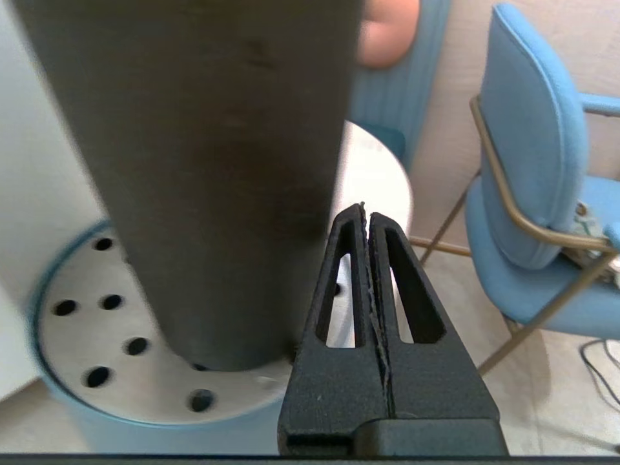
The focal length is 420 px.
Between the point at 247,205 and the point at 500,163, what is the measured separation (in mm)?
705

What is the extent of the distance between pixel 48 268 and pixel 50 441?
7.3cm

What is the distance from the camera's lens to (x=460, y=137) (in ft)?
3.600

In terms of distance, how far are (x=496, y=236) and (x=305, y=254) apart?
0.705 metres

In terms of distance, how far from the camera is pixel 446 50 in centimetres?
97.1

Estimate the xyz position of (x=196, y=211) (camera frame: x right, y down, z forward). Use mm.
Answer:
(-29, -5, 111)

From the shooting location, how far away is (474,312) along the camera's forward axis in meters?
1.151

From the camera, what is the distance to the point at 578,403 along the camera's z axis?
3.211ft

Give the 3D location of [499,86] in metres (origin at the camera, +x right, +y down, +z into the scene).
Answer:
(0.320, -0.247, 0.702)

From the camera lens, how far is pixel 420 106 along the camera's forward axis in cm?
104.1

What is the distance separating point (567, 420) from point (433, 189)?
26.16 inches

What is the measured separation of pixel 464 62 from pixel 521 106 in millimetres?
433

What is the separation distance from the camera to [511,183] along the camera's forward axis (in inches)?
25.69

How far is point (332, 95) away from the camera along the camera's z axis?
4.06 inches

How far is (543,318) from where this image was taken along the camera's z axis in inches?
25.98

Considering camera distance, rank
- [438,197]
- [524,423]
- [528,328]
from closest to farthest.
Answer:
[528,328] < [524,423] < [438,197]

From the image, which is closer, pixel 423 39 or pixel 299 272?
pixel 299 272

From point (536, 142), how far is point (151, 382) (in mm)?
590

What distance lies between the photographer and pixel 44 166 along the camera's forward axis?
15.9 cm

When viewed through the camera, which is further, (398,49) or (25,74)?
(398,49)

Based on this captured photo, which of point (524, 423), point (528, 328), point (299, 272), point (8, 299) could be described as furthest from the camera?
point (524, 423)

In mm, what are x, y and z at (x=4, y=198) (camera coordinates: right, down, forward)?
(-105, -12, 147)

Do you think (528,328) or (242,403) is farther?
(528,328)
